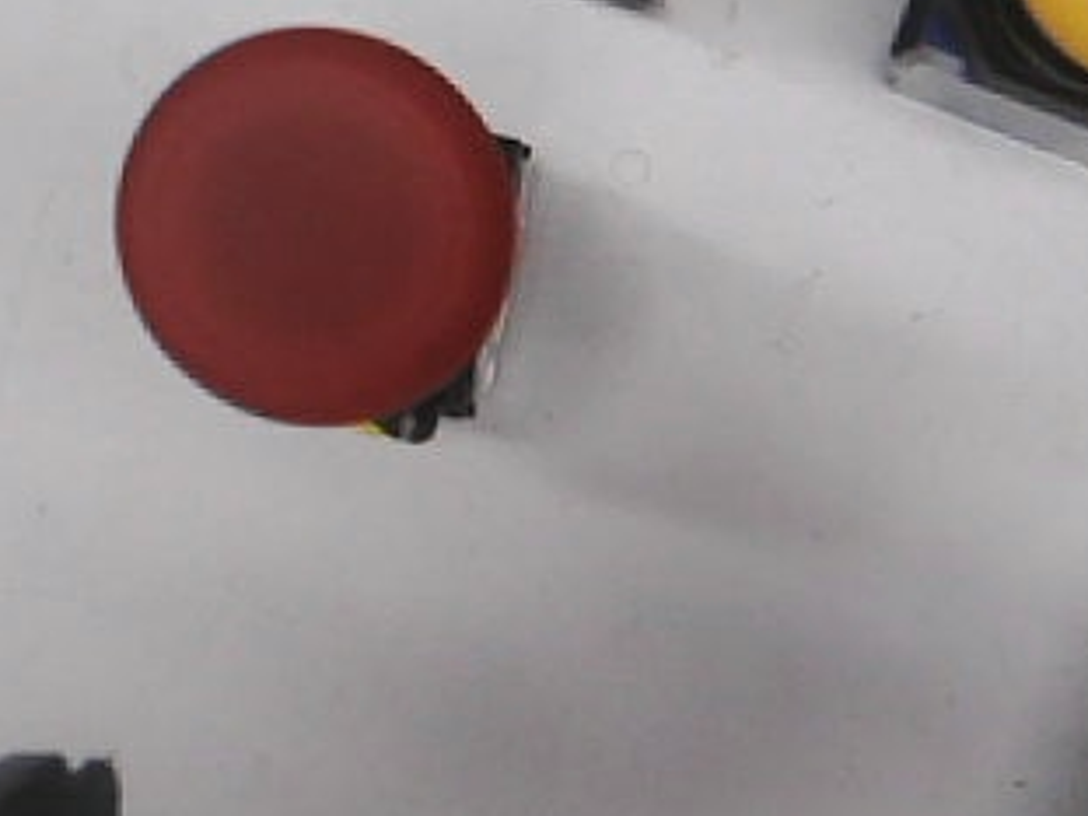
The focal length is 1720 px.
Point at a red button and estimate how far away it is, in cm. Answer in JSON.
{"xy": [316, 197], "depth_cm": 16.8}
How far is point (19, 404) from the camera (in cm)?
24.1
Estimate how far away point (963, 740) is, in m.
0.248
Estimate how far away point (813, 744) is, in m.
0.247
